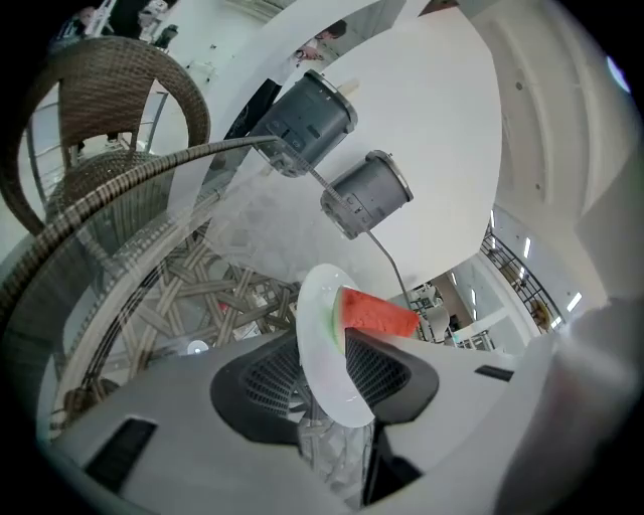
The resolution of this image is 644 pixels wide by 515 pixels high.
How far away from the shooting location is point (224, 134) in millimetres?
900

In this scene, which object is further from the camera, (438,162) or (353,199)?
(438,162)

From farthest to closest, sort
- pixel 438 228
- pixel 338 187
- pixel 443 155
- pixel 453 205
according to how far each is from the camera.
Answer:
pixel 438 228
pixel 453 205
pixel 443 155
pixel 338 187

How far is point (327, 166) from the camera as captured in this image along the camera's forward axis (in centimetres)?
171.9

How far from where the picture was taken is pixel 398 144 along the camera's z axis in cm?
145.2

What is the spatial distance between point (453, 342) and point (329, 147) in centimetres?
286.4

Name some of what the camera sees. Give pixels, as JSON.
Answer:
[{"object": "watermelon", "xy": [378, 312]}, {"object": "plate", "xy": [325, 378]}]

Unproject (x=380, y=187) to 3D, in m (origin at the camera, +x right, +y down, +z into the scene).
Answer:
(0.480, -0.568, 1.147)

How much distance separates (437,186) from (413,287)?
88.83 inches

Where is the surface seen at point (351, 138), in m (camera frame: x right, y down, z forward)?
(0.334, -1.368, 1.482)

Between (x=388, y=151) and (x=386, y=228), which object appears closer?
(x=388, y=151)

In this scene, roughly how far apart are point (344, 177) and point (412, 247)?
6.146 ft

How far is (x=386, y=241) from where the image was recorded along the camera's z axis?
233.8 centimetres

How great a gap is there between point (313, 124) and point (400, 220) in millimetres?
1792

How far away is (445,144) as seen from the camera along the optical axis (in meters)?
1.33

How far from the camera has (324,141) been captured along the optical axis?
0.96 m

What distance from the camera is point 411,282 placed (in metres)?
3.00

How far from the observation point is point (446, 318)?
1.50 m
